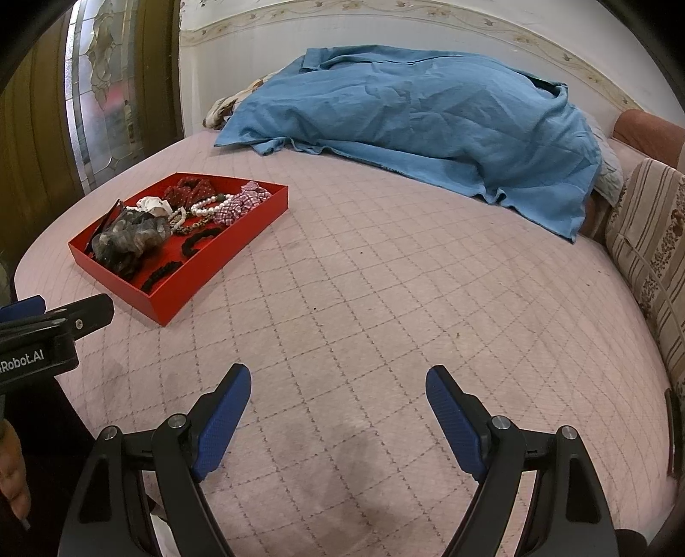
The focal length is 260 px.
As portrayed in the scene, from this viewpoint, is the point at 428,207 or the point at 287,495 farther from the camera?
the point at 428,207

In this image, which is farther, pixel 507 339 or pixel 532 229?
pixel 532 229

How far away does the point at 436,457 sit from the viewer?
0.14 m

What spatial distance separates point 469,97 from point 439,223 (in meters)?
0.35

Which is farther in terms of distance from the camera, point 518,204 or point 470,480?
point 518,204

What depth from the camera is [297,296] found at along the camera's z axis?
23.3cm

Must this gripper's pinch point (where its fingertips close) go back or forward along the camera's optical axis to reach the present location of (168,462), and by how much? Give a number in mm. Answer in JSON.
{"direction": "back", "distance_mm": 79}

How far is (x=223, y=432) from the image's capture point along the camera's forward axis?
7.6 cm

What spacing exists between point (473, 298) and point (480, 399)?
118 millimetres

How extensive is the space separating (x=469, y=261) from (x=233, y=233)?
279 millimetres

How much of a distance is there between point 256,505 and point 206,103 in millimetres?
1459

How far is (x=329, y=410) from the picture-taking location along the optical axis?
160mm

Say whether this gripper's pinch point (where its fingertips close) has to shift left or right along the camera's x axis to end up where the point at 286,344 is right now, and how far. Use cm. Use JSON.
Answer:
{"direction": "left", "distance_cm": 4.0}

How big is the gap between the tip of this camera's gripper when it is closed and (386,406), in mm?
61

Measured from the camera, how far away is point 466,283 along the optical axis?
0.886 ft

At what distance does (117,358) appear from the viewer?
161mm

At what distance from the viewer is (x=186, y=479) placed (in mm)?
46

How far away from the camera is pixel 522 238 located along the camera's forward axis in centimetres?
36.8

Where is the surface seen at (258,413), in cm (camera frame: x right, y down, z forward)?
(-5.1, 7.6, 15.3)

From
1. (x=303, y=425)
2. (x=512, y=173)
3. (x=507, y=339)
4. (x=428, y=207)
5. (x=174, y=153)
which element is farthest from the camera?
(x=174, y=153)

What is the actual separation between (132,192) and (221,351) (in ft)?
1.59

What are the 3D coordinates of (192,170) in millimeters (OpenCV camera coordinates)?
(-318, -275, 466)

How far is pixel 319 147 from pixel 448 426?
2.123 feet

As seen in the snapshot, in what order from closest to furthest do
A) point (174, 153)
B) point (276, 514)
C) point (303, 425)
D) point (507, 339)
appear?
point (276, 514)
point (303, 425)
point (507, 339)
point (174, 153)

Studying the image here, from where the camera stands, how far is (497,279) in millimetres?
281

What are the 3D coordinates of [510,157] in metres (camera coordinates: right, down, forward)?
(0.379, -0.305, 0.428)

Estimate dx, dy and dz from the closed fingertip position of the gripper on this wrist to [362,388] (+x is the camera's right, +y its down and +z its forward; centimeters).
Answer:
(1.6, 2.7, 4.4)
